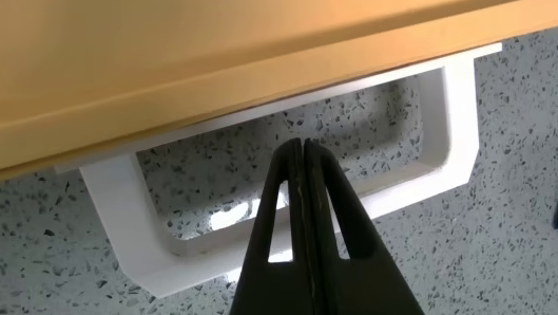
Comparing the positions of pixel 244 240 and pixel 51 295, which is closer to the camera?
pixel 244 240

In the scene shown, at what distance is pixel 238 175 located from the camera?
0.517 feet

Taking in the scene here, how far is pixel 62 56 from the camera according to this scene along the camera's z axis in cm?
6.6

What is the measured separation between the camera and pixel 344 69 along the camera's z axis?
80mm

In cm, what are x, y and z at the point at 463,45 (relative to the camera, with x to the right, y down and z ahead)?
(4.8, -2.9, 9.0)

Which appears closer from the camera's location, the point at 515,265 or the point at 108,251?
the point at 108,251

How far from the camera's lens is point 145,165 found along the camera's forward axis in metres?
0.144

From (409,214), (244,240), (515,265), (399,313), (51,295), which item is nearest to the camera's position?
(399,313)

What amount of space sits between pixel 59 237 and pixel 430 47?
0.152m

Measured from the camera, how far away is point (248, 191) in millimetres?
160

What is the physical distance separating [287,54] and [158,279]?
83 mm

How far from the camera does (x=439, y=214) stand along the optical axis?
19.8 cm

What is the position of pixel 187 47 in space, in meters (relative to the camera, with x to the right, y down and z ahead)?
(-0.019, -0.023, 0.072)

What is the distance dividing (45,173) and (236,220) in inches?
3.20

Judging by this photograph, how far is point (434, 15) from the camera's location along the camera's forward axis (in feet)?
0.287

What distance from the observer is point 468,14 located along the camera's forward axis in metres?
0.089

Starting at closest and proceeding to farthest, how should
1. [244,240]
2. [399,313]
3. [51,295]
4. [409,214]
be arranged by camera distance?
[399,313]
[244,240]
[51,295]
[409,214]

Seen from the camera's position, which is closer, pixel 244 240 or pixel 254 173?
pixel 244 240

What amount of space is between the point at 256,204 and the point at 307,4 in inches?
4.04

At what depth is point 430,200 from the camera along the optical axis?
0.194m

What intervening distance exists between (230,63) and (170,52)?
13 mm

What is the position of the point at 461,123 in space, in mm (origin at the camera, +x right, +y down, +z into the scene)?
(73, -14, 138)

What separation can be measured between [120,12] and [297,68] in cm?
3.8
